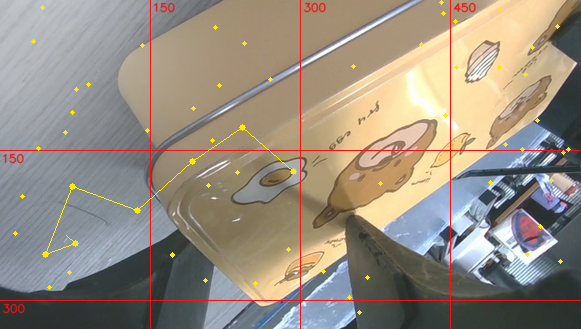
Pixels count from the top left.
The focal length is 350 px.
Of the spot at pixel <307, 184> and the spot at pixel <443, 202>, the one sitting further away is the spot at pixel <443, 202>.
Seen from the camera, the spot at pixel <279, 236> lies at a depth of 117 mm.
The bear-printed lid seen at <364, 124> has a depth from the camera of 99 mm.
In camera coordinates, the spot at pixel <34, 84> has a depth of 90 mm.
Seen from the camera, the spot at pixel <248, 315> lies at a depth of 329 mm.
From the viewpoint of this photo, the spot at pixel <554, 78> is 165 mm away.
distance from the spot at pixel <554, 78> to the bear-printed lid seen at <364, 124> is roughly 127 mm
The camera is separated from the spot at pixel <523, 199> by 2336 mm.
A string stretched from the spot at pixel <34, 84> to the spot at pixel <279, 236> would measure 83 mm.
